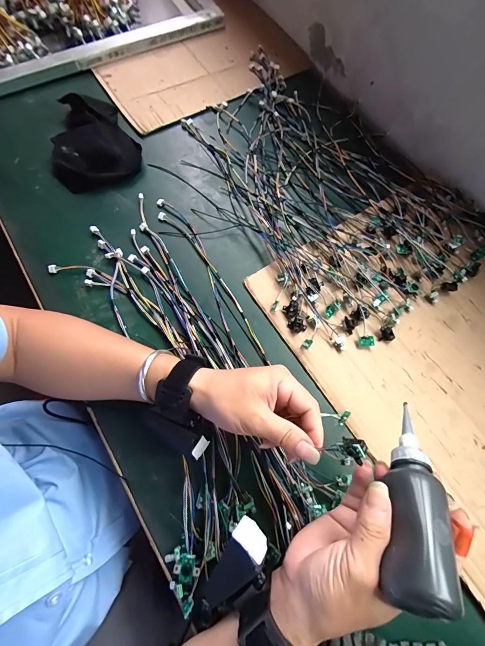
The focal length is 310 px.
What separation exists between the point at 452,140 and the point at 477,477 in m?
0.466

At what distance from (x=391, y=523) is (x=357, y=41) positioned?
69.2cm

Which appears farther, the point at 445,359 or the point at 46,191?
the point at 46,191

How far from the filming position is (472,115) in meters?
0.429

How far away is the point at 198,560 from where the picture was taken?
12.06 inches

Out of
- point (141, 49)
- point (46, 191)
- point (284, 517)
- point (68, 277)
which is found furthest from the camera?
point (141, 49)

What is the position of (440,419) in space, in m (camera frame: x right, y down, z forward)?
(0.235, 0.115, 0.369)

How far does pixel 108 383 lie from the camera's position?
0.325 m

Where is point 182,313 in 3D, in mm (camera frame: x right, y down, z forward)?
(-77, -12, 401)

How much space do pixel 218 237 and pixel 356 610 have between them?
1.370ft

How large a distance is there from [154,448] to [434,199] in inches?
20.25

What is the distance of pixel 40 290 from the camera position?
1.361ft

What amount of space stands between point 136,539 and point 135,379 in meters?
0.260

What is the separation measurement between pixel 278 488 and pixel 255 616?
0.106m

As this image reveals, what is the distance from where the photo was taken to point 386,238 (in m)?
0.452

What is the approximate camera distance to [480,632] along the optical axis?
11.96 inches

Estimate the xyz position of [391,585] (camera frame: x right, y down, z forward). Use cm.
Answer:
(9.6, 17.0, 20.2)

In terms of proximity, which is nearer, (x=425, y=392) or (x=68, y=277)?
(x=425, y=392)

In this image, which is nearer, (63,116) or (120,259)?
(120,259)

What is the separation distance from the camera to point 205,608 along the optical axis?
0.294m

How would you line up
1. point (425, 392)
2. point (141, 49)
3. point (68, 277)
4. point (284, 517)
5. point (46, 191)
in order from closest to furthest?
point (284, 517)
point (425, 392)
point (68, 277)
point (46, 191)
point (141, 49)

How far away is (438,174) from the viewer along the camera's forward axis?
1.684ft

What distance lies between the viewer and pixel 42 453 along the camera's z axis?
1.224 feet
